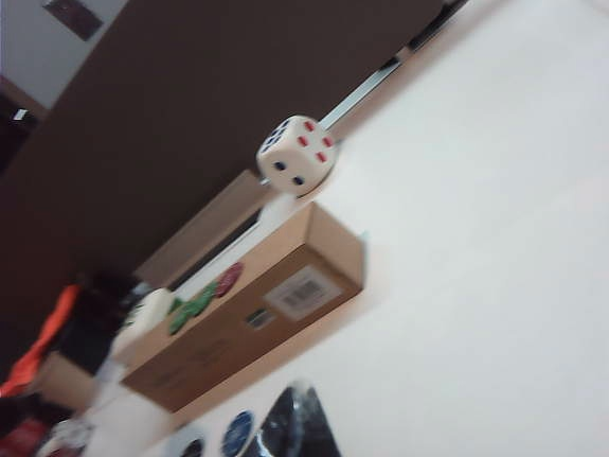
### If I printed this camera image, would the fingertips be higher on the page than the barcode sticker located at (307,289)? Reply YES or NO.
NO

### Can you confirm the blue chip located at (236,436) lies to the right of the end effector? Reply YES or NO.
NO

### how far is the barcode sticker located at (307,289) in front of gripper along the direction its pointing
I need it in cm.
25 centimeters

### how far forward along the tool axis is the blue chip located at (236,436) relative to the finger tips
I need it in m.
0.18 meters

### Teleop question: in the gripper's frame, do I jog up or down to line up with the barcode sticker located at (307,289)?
down

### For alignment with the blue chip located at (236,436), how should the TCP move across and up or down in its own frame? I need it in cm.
9 centimeters to the left and 30 centimeters down

